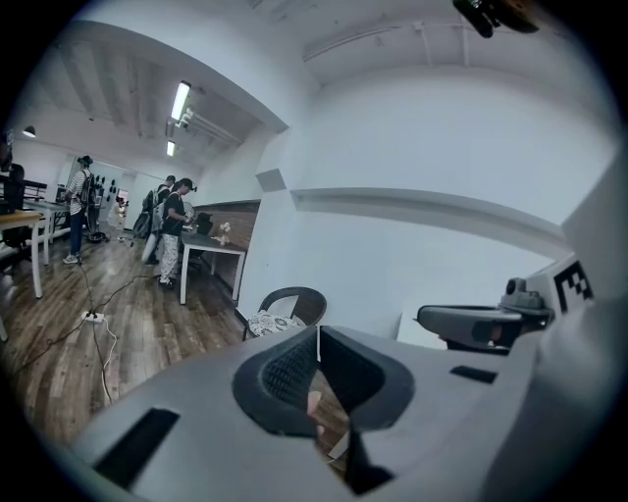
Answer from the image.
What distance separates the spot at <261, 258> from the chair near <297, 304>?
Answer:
58 cm
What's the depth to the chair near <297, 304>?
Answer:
121 cm
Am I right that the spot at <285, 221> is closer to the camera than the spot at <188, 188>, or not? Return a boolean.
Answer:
True
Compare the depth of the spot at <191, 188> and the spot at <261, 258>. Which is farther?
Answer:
The spot at <191, 188>
